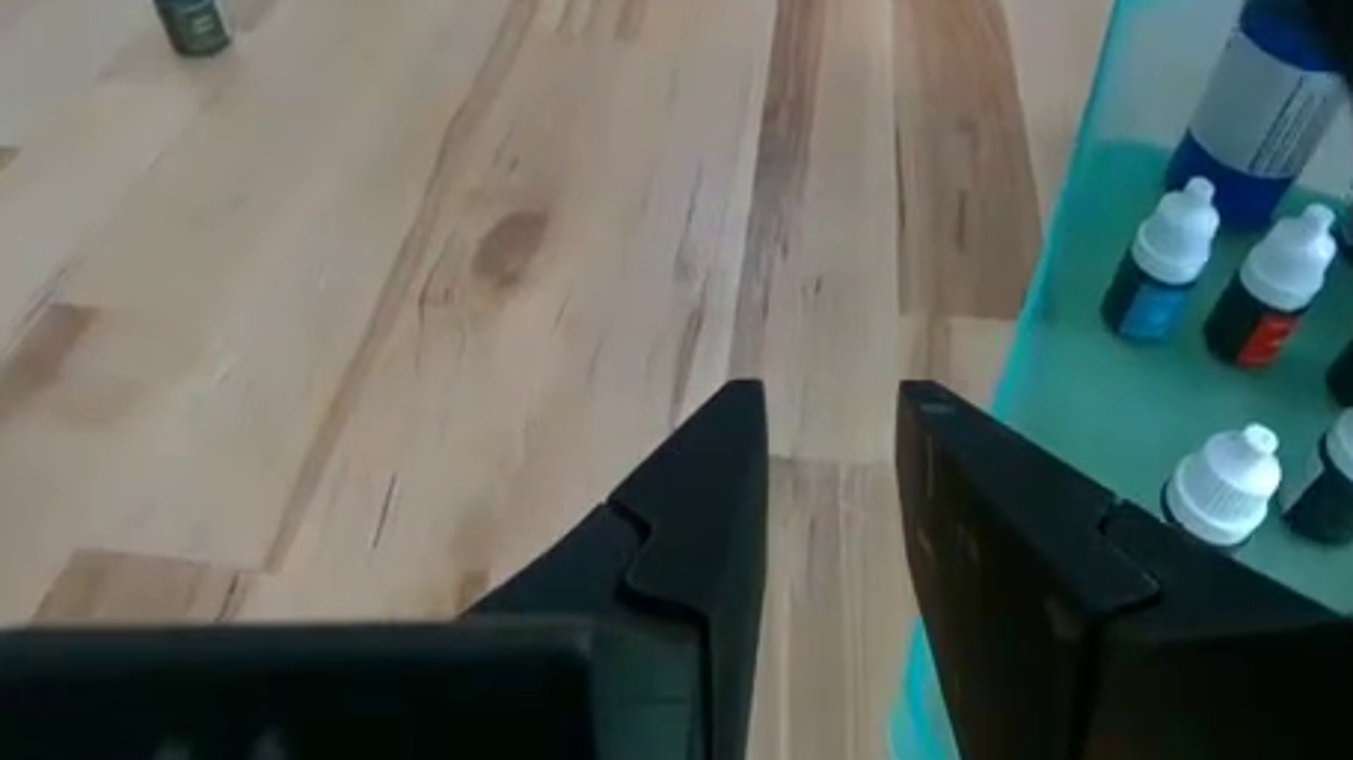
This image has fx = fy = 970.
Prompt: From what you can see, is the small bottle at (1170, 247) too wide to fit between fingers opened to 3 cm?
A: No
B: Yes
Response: A

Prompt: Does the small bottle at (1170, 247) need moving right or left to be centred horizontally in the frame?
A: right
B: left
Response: B

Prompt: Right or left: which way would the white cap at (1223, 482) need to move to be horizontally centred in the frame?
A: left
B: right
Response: A

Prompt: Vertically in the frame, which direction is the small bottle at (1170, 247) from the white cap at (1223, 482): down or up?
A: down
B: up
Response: B

